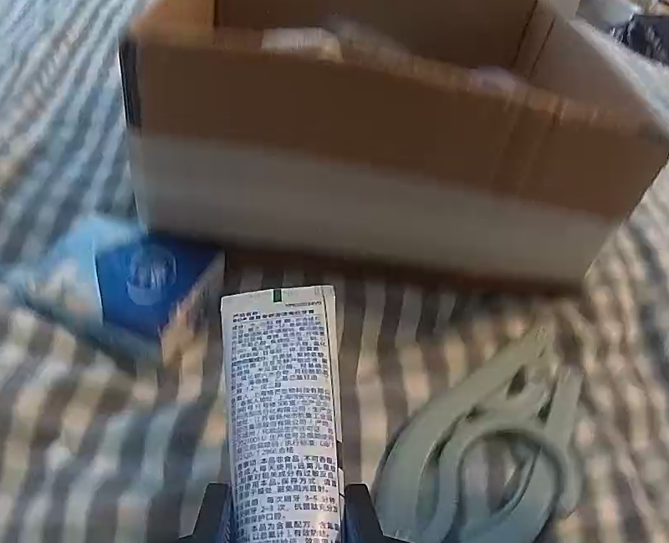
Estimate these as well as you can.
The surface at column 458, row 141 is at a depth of 18 cm.
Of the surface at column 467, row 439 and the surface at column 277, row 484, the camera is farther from the surface at column 467, row 439.
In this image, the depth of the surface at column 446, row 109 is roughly 17 cm.
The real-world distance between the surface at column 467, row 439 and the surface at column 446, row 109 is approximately 11 cm.
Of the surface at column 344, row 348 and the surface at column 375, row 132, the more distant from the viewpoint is the surface at column 344, row 348.
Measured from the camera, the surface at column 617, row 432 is 19 cm away.
